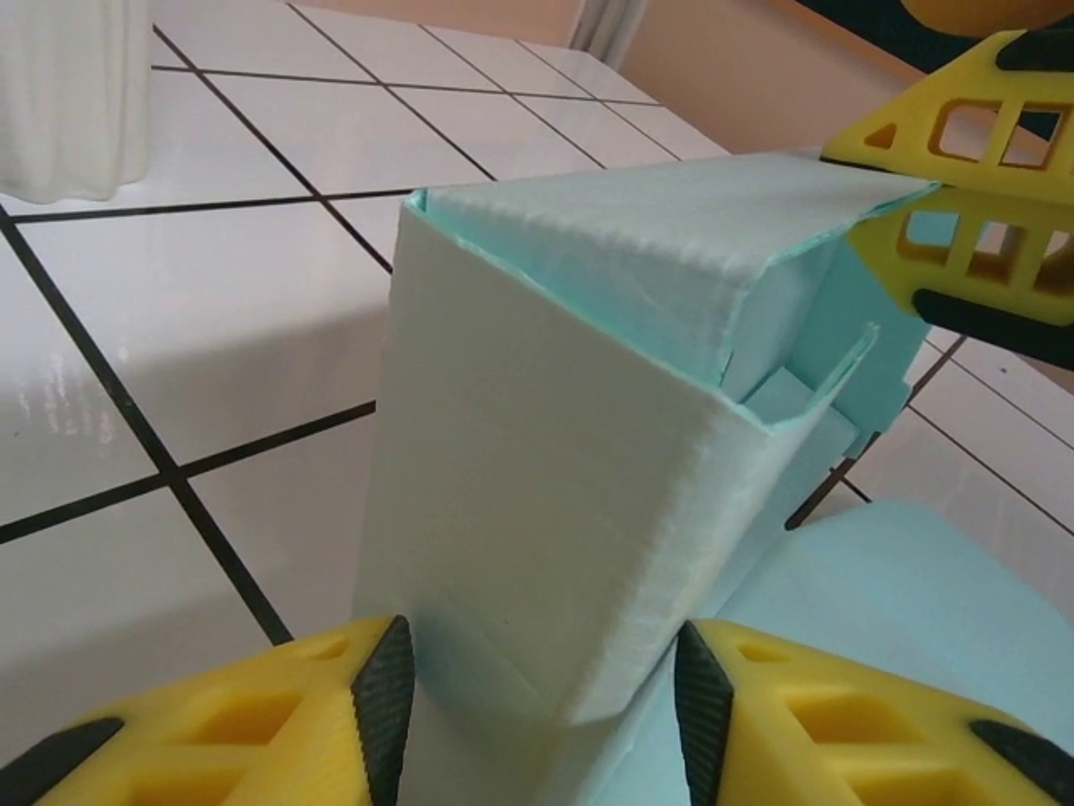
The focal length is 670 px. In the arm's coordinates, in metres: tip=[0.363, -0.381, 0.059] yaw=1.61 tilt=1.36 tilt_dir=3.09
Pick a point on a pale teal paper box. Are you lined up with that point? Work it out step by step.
Pale teal paper box: pixel (554, 487)
Spot straight below the gripper: (543, 648)
Error right in the picture ≈ -0.013 m
Error up in the picture ≈ -0.003 m
Picture right, in the arm's axes = (cos(yaw), sin(yaw)) = (cos(1.61), sin(1.61)) = (-0.039, 0.999)
Picture up, in the arm's axes = (-sin(yaw), cos(yaw)) = (-0.999, -0.039)
Move = error right × picture right + error up × picture up = -0.013 × (-0.039, 0.999) + (-0.003) × (-0.999, -0.039) = (0.004, -0.013) m
Target = tip + move = (0.363, -0.381) + (0.004, -0.013) = (0.367, -0.394) m
Length of the move = √(0.004² + (-0.013)²) = 0.014 m
Lined up (within 0.02 m)? 0.014 < 0.02, so yes
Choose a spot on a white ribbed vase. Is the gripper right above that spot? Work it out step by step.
White ribbed vase: pixel (67, 93)
Spot straight below the gripper: (543, 648)
Error right in the picture ≈ -0.133 m
Error up in the picture ≈ 0.138 m
Picture right, in the arm's axes = (cos(yaw), sin(yaw)) = (cos(1.61), sin(1.61)) = (-0.039, 0.999)
Picture up, in the arm's axes = (-sin(yaw), cos(yaw)) = (-0.999, -0.039)
Move = error right × picture right + error up × picture up = -0.133 × (-0.039, 0.999) + 0.138 × (-0.999, -0.039) = (-0.133, -0.138) m
Target = tip + move = (0.363, -0.381) + (-0.133, -0.138) = (0.230, -0.519) m
Length of the move = √((-0.133)² + (-0.138)²) = 0.192 m
Lined up (within 0.02 m)? 0.192 ≥ 0.02, so no
